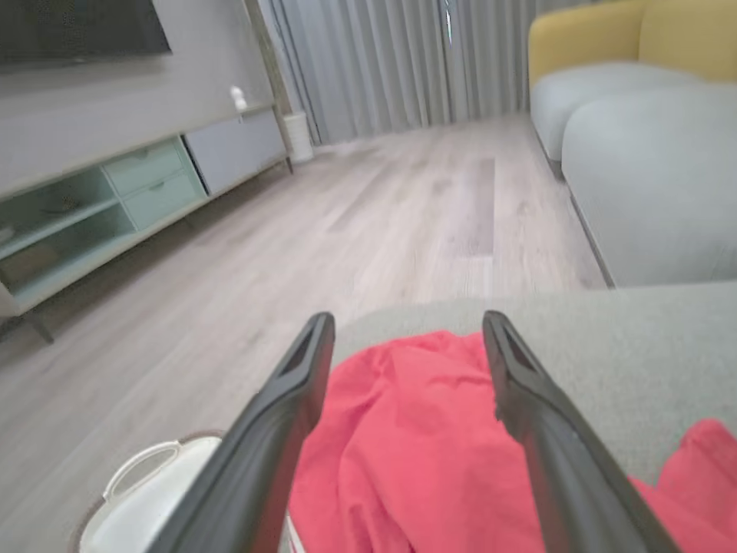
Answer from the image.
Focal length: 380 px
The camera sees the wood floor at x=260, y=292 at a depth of 133.1 cm.
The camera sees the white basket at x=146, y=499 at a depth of 59.9 cm.
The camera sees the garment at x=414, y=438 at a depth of 19.8 cm.
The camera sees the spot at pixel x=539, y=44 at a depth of 224.2 cm.
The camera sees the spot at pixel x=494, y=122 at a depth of 294.5 cm.
